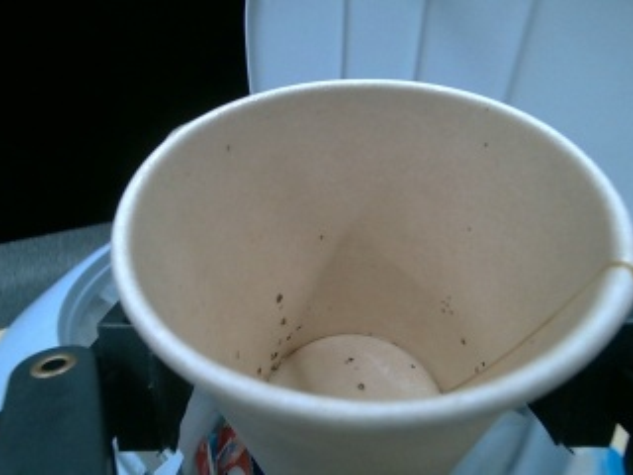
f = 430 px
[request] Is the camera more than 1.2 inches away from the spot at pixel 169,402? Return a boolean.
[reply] True
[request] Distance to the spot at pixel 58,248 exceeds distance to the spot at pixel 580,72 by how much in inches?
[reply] Around 54.6 inches.
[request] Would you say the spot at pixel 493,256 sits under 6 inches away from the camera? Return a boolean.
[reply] True
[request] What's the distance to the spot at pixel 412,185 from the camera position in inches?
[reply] Around 4.2 inches.
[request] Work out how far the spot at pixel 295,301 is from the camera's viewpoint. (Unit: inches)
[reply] Around 5.4 inches.
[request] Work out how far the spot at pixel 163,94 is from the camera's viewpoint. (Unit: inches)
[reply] Around 50.8 inches.
